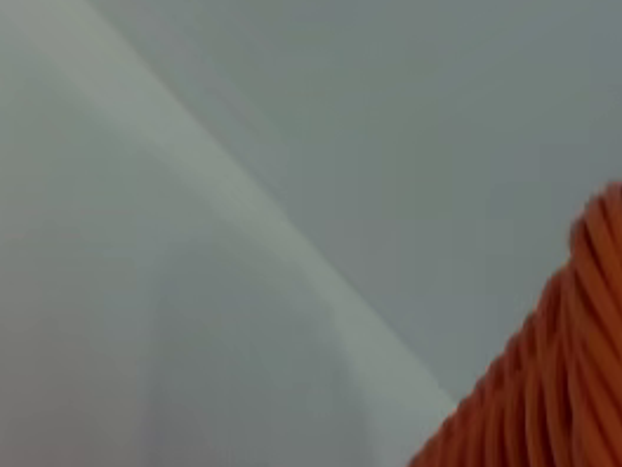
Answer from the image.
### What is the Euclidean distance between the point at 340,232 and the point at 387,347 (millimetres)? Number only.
55

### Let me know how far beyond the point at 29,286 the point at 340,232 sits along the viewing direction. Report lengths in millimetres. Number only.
181

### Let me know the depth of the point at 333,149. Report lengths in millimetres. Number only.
474

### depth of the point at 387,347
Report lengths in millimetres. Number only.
532

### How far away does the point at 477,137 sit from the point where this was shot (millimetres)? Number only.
475

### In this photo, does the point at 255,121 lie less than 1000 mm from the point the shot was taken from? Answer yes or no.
yes

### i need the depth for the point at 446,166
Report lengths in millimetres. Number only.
483

